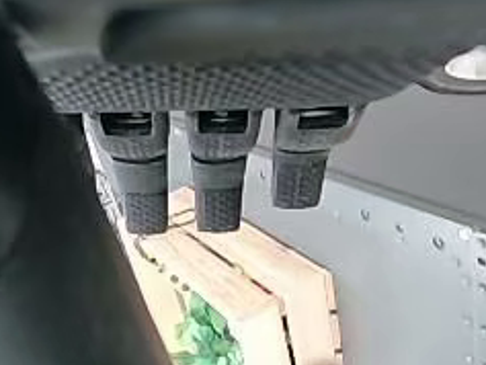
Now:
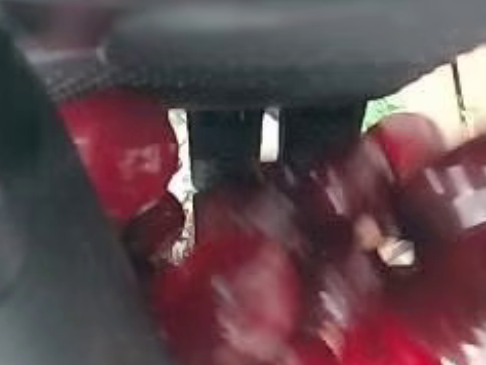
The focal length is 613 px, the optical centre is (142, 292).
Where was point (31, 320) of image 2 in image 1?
moved
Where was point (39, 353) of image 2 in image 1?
moved
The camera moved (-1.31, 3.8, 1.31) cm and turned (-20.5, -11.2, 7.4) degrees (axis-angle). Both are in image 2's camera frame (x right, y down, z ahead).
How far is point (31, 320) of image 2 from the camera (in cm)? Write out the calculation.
Same point in image 1: it moved, so can't triangulate
Depth ~ 6.0 cm
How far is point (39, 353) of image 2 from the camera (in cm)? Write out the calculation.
Same point in image 1: it moved, so can't triangulate
Depth ~ 6.1 cm
